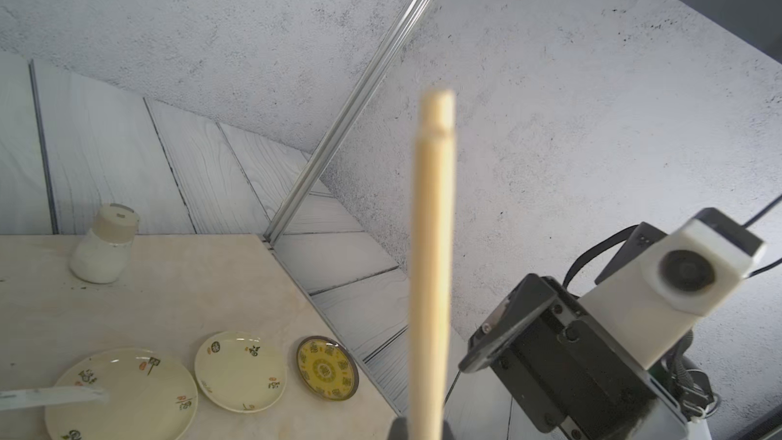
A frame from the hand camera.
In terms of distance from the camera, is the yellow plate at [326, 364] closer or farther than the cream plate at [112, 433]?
Farther
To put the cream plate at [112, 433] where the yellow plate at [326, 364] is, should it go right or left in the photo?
Right
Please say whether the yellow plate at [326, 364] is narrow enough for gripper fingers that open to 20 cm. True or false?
True
